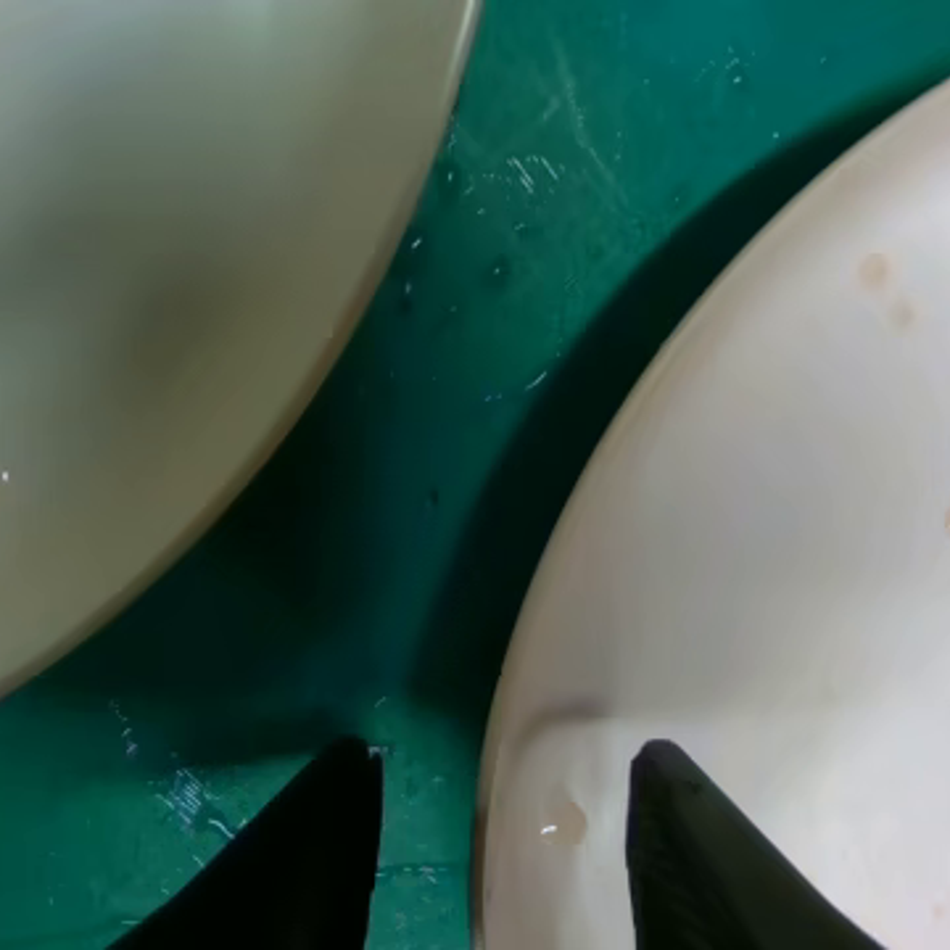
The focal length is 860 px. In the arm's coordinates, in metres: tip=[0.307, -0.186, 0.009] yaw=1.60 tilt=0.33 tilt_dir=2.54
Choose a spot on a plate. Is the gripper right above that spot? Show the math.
Plate: pixel (943, 558)
Going straight down, the gripper lands at: (482, 736)
Offset right in the picture ≈ 0.063 m
Offset up in the picture ≈ 0.019 m
Picture right, in the arm's axes = (cos(yaw), sin(yaw)) = (cos(1.60), sin(1.60)) = (-0.029, 1.000)
Picture up, in the arm's axes = (-sin(yaw), cos(yaw)) = (-1.000, -0.029)
Move = offset right × picture right + offset up × picture up = 0.063 × (-0.029, 1.000) + 0.019 × (-1.000, -0.029) = (-0.021, 0.062) m
Target = tip + move = (0.307, -0.186) + (-0.021, 0.062) = (0.286, -0.124) m
Distance to move = √((-0.021)² + 0.062²) = 0.065 m
Lined up (within 0.02 m)? 0.065 ≥ 0.02, so no
